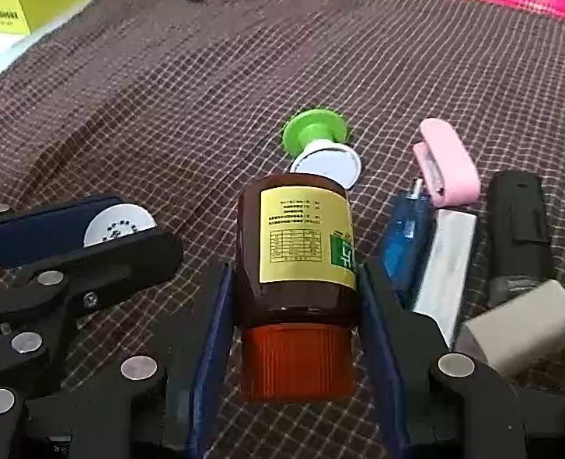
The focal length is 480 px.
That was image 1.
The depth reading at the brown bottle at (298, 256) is 4 in.
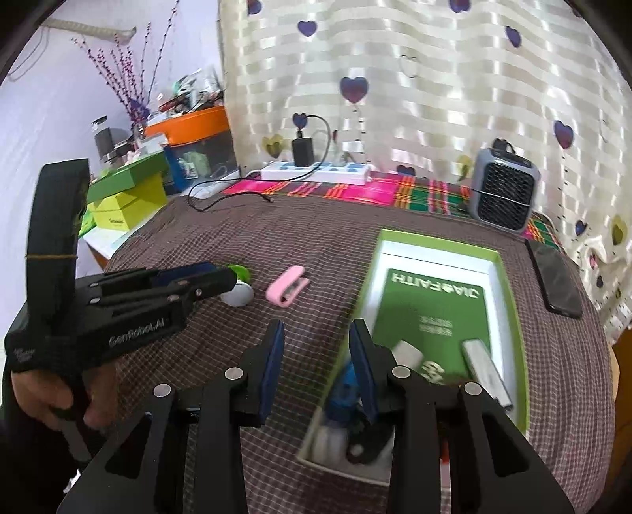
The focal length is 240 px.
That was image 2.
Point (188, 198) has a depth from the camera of 21 in.
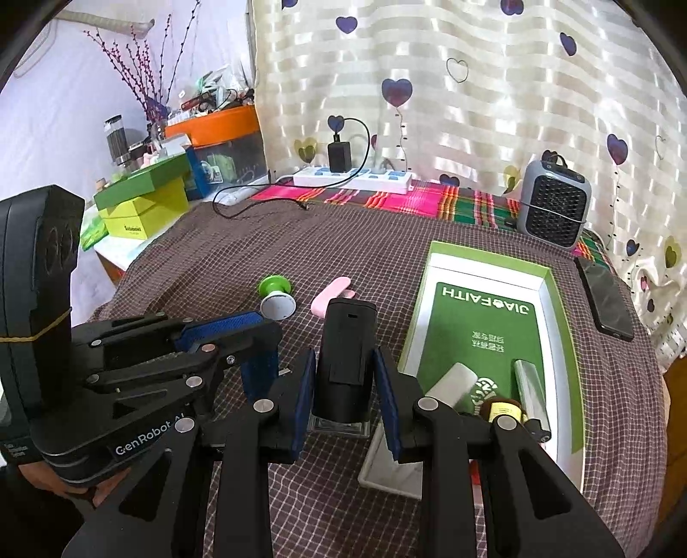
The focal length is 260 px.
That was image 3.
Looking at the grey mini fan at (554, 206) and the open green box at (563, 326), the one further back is the grey mini fan.
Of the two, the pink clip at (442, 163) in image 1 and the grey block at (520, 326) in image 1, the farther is the pink clip.
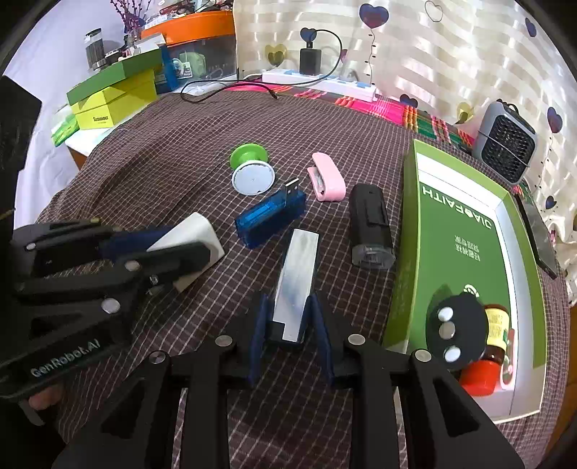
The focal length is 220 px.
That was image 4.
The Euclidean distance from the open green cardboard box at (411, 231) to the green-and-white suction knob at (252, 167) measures 5 in.
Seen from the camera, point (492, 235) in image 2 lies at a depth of 12 in.
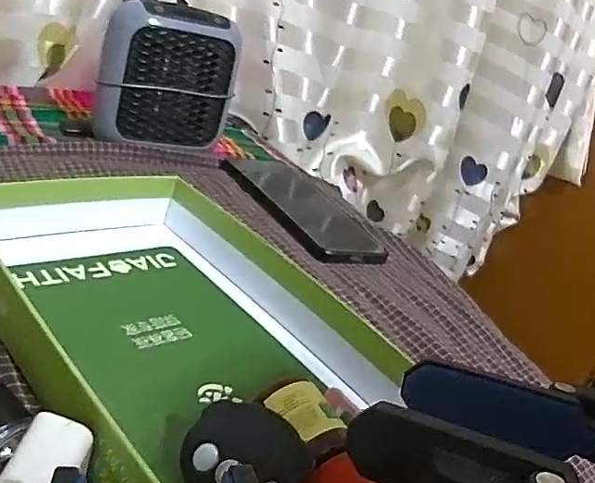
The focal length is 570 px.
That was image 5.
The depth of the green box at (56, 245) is 11 in.
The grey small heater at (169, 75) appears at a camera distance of 18 in.
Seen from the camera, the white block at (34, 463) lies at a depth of 6 in.
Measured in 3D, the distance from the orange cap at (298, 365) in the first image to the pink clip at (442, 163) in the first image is 5 in.
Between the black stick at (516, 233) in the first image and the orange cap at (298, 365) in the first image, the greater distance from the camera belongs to the black stick.
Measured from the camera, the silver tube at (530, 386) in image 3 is 6 in away.
